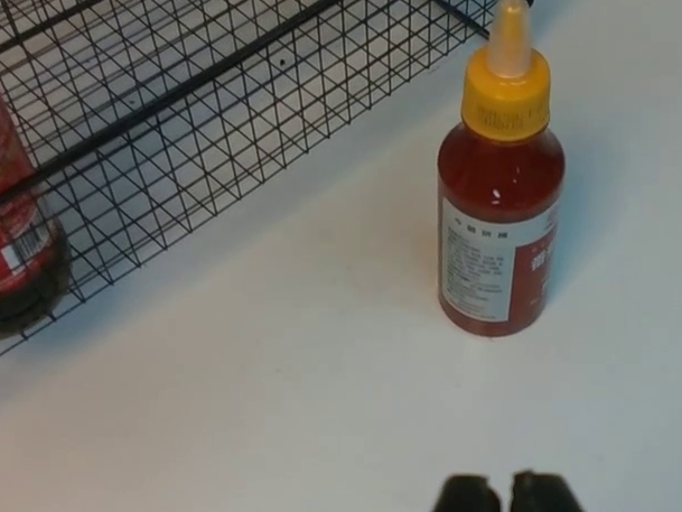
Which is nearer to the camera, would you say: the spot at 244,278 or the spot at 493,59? Of the spot at 244,278 and the spot at 493,59, the one in front from the camera's view is the spot at 493,59.
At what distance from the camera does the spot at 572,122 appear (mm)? The photo places the spot at 572,122 at a depth of 550 millimeters.
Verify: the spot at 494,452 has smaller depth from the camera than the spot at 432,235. Yes.
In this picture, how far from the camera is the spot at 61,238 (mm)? The camera is separated from the spot at 61,238 by 427 millimeters.
